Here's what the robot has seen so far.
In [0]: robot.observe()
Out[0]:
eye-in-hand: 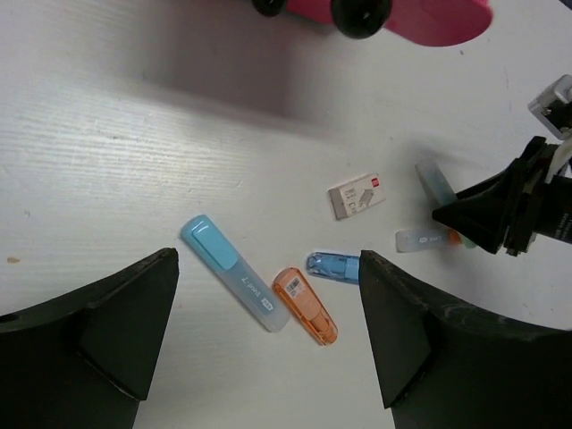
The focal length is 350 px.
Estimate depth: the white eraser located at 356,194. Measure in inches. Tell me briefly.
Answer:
Around 13.3 inches.
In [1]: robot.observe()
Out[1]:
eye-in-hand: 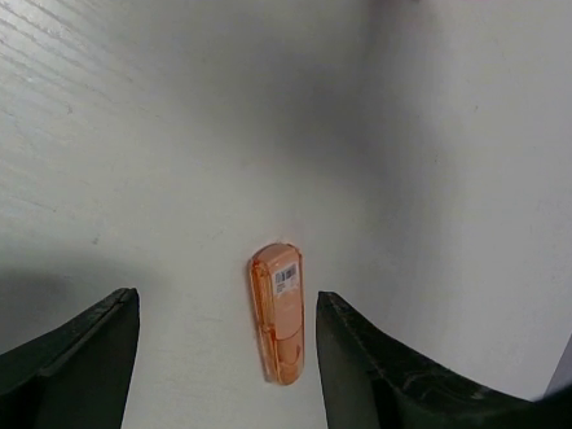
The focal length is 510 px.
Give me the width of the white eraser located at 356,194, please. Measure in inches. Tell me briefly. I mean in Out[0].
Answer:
Probably around 1.2 inches.
